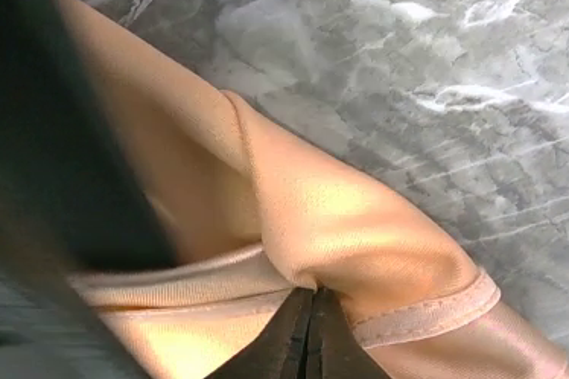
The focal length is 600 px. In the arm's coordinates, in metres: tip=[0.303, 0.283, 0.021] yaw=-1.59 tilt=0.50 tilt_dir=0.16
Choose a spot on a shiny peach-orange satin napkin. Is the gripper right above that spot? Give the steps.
Shiny peach-orange satin napkin: pixel (267, 216)
Where the gripper would land: (317, 287)
Error right in the picture: about -0.009 m
Error up in the picture: about 0.027 m
Picture right, in the arm's axes = (cos(yaw), sin(yaw)) = (cos(-1.59), sin(-1.59)) = (-0.019, -1.000)
Picture up, in the arm's axes = (-sin(yaw), cos(yaw)) = (1.000, -0.019)
Move = error right * picture right + error up * picture up = -0.009 * (-0.019, -1.000) + 0.027 * (1.000, -0.019) = (0.027, 0.008) m
Target = tip + move = (0.303, 0.283) + (0.027, 0.008) = (0.330, 0.291) m
Length of the move = sqrt(0.027^2 + 0.008^2) = 0.028 m
Lined up (within 0.02 m)? 0.028 >= 0.02, so no
